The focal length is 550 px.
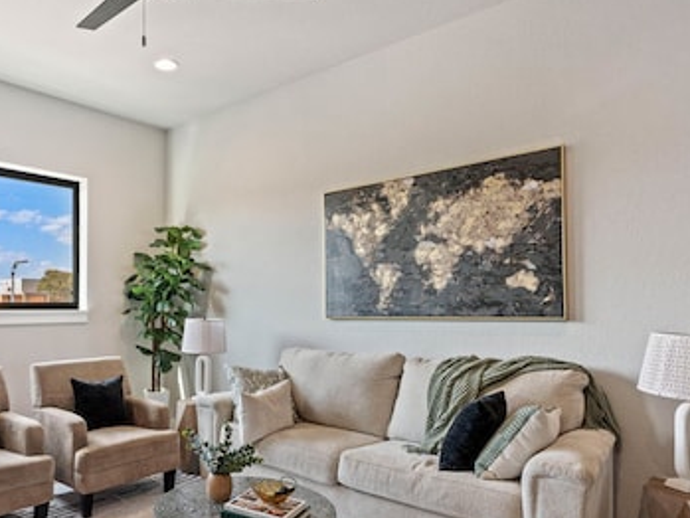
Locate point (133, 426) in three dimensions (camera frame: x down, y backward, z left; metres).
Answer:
(1.14, -3.44, 1.44)

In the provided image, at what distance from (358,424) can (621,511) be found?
1.36 m

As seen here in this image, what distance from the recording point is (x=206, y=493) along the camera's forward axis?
2.22 m

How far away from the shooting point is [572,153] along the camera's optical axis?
3.29 m

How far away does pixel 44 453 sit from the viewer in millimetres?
2881

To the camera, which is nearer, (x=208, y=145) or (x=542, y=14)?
(x=542, y=14)

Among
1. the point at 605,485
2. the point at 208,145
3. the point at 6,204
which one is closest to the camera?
the point at 605,485

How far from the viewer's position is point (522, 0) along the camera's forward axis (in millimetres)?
3479

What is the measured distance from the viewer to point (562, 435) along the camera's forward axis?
2.74 meters

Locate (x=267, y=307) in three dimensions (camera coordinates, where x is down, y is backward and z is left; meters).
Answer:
(0.41, -4.43, 0.65)

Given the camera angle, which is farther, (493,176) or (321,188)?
(321,188)

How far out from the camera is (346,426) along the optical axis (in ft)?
11.0

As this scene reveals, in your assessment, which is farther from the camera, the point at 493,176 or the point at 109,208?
the point at 109,208

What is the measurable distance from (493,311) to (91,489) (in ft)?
8.38

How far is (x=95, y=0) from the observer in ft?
9.89

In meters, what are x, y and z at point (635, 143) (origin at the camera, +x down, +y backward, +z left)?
(-0.56, -3.15, -1.39)

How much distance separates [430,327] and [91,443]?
7.32 feet

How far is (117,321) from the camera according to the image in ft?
15.5

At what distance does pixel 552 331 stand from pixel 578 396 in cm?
43

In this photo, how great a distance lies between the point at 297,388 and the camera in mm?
3561

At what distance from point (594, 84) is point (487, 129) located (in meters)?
0.55

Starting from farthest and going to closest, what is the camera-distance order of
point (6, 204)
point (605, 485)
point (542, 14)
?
1. point (6, 204)
2. point (542, 14)
3. point (605, 485)

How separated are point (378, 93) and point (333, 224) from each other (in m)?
0.94
